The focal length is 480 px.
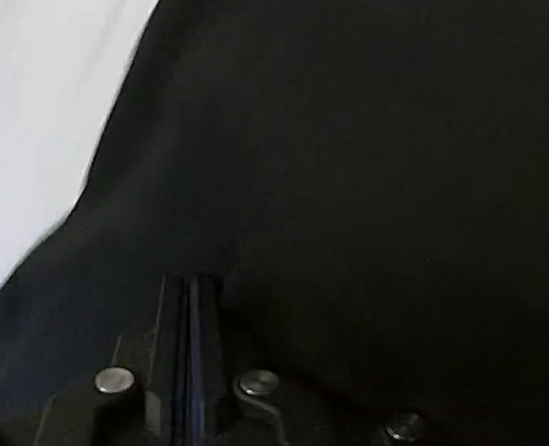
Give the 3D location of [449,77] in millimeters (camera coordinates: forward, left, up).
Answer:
(94, -39, 30)

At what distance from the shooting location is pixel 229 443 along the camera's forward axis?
7.2cm

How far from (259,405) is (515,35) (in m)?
0.086

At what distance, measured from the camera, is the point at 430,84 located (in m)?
0.098

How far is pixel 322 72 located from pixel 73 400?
0.094m

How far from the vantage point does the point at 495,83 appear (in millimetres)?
87

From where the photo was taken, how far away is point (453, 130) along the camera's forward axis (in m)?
0.094

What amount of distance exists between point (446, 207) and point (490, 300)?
21mm

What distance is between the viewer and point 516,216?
3.30 inches

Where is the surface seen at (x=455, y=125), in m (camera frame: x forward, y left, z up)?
(0.093, -0.038, 0.019)

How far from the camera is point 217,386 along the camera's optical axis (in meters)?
0.080

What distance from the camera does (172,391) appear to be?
0.080m

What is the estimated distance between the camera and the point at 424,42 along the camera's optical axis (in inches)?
3.86

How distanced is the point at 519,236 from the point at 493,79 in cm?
3.2

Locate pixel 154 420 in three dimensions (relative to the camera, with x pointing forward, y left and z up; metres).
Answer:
(0.075, 0.019, -0.034)

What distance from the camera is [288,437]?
0.070 metres
